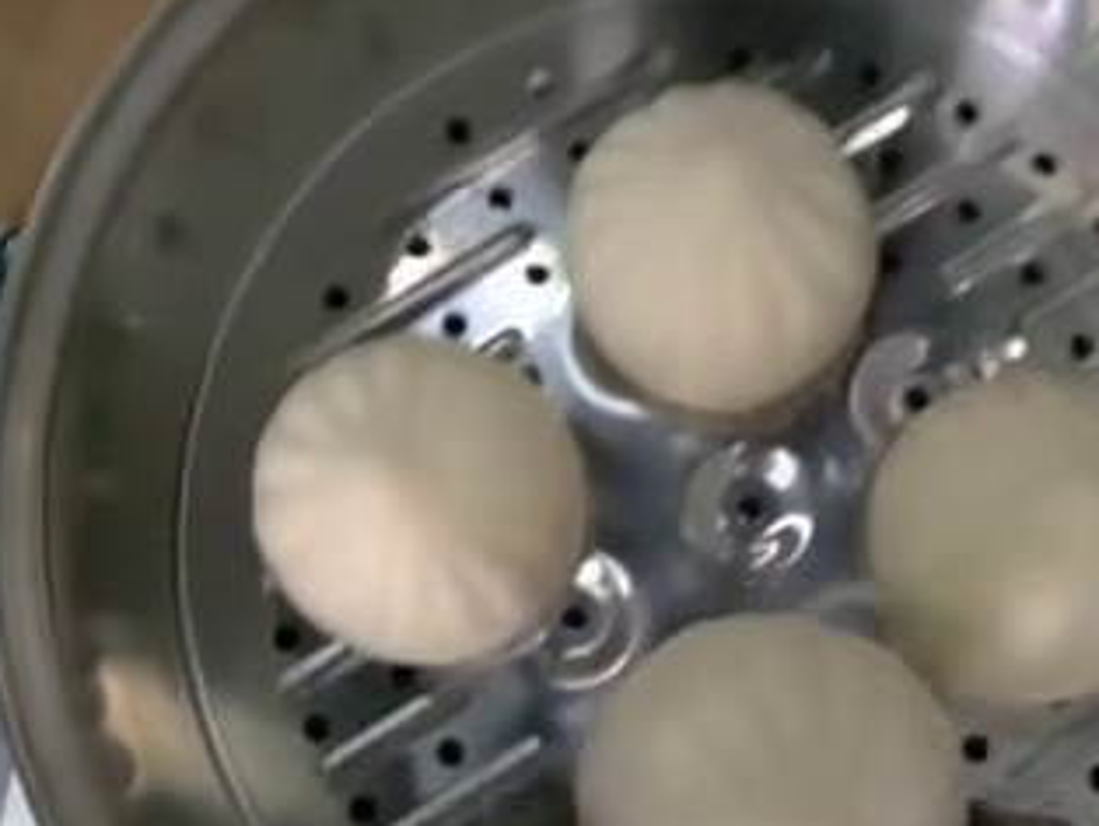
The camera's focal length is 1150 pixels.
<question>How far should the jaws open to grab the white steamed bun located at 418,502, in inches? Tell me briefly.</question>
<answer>About 2.8 inches.</answer>
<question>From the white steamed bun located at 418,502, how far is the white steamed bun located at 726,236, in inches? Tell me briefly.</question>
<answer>About 3.5 inches apart.</answer>
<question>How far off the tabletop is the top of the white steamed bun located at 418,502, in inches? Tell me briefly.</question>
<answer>Its top is 7.9 inches up.</answer>
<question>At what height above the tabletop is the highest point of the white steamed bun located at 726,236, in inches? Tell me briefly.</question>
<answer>It reaches 7.7 inches.</answer>
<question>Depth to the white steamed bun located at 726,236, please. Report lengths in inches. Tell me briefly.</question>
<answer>It's about 10.0 inches away.</answer>
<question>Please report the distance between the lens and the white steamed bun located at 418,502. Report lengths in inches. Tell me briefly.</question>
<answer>Roughly 9.5 inches from the viewpoint.</answer>
